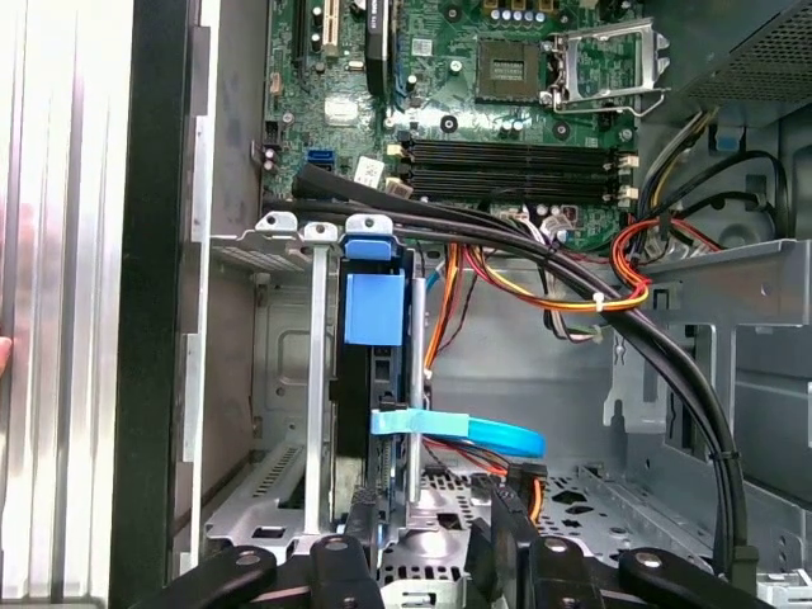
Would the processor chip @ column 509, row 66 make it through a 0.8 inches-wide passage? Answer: no
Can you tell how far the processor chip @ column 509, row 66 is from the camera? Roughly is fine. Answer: 13 inches, roughly.
